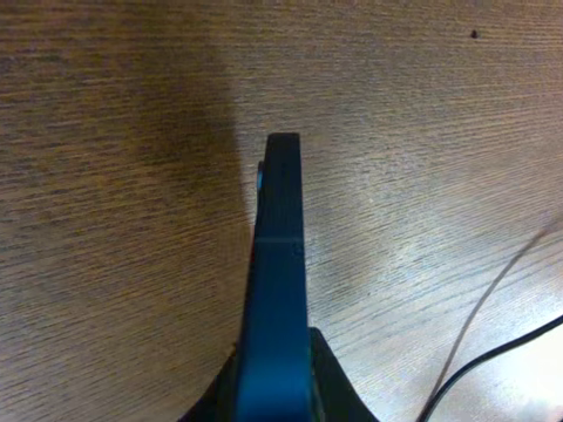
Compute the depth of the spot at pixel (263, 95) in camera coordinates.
10.9 cm
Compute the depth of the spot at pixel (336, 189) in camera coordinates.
13.5 cm
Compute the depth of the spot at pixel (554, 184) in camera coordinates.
21.4 cm
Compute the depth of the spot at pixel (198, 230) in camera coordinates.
11.5 cm
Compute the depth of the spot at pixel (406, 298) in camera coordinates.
18.3 cm
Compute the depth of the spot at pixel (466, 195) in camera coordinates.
17.6 cm
